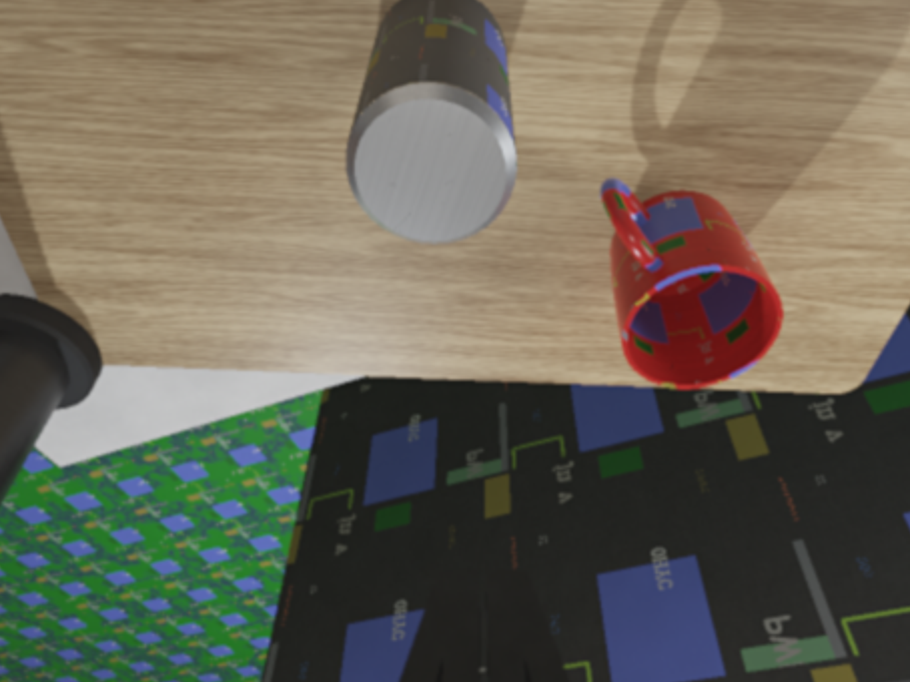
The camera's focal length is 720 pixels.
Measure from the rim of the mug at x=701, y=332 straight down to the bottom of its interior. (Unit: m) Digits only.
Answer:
0.078
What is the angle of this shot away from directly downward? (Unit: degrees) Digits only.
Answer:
40
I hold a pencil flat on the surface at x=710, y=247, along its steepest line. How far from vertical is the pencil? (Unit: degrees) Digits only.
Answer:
2
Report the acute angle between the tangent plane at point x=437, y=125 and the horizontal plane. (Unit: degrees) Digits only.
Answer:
0
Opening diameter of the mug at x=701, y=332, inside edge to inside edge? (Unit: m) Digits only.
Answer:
0.077
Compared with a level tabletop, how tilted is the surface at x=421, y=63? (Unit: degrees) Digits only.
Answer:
90
